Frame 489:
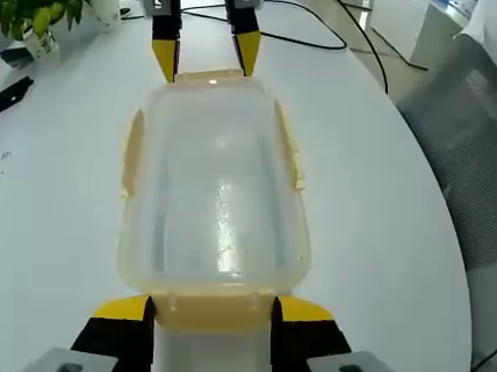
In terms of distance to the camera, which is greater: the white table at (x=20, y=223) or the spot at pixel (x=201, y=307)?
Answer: The farther one is the white table at (x=20, y=223).
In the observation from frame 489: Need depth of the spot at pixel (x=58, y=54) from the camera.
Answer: Somewhere near 0.388m.
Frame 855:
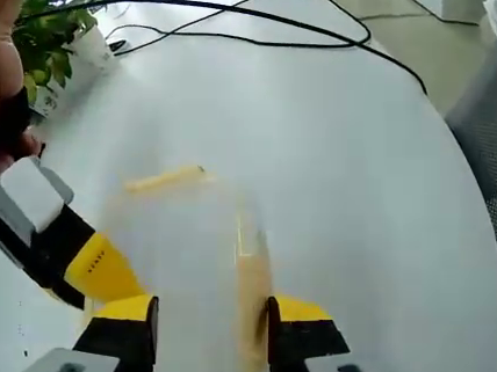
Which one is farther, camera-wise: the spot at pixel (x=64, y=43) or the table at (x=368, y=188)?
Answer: The spot at pixel (x=64, y=43) lies farther out.
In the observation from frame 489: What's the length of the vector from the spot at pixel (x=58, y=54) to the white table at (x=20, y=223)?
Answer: Looks like 0.449m.
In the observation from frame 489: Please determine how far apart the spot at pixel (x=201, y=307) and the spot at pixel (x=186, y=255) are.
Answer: Roughly 0.077m.
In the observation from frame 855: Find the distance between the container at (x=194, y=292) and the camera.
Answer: The depth is 0.188m.
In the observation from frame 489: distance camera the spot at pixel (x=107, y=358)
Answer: Estimated at 0.050m.
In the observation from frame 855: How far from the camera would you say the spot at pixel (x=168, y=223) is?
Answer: Estimated at 0.225m.
